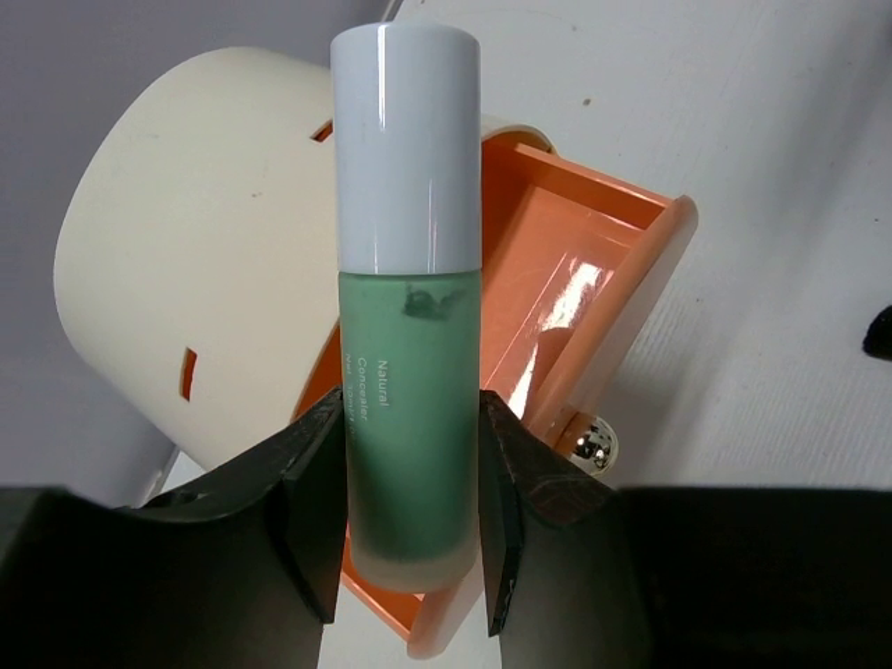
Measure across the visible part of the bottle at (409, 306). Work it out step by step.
Real size: about 3.2 cm
Endpoints: (340, 308), (479, 305)
Apparent size = sqrt((479 - 340)^2 + (308 - 305)^2) = 139 px
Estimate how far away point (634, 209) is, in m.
0.214
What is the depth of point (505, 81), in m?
0.476
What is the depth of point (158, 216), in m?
0.226
